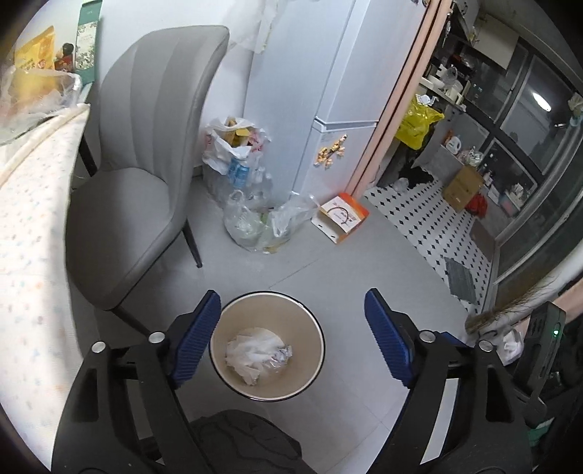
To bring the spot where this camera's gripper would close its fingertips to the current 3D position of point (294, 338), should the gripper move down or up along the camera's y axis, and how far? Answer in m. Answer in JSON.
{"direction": "down", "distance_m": 0.248}

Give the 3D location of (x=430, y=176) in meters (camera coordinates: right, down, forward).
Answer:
(1.585, -0.653, 2.142)

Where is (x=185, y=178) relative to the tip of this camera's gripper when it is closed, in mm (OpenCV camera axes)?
(-245, -163, 338)

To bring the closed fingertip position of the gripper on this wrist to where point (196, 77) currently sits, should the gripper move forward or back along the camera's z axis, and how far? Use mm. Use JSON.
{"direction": "forward", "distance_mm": 208}

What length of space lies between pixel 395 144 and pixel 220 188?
1.125 meters

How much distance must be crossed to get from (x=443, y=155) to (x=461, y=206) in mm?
662

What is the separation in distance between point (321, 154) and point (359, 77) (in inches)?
14.04

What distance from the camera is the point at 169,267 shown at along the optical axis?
0.878m

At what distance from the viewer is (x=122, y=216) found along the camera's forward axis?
480mm

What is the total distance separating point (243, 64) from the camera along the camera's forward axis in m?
0.852

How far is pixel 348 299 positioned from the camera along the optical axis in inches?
39.19

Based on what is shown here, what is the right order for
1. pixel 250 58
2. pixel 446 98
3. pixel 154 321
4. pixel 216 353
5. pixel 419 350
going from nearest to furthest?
pixel 419 350, pixel 216 353, pixel 154 321, pixel 250 58, pixel 446 98

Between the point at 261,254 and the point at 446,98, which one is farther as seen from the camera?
the point at 446,98

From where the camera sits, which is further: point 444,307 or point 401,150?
point 401,150

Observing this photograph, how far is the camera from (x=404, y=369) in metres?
0.062

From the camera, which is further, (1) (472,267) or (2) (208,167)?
(1) (472,267)

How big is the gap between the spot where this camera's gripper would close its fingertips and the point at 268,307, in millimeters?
422

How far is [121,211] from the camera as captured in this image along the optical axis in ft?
1.596

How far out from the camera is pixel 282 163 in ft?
3.322

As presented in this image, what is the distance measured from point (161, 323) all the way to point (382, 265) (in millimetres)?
1132

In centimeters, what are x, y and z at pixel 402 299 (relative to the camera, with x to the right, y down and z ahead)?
(59.6, 35.2, 105.7)

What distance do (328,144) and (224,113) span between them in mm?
593

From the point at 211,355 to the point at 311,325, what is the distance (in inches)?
8.99

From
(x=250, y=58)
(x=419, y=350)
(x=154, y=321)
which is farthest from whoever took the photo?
(x=250, y=58)

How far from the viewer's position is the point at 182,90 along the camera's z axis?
38.1 cm

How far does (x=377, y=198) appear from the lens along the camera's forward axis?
156.4 centimetres

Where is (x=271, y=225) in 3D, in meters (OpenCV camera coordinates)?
(-0.080, -0.033, 0.901)
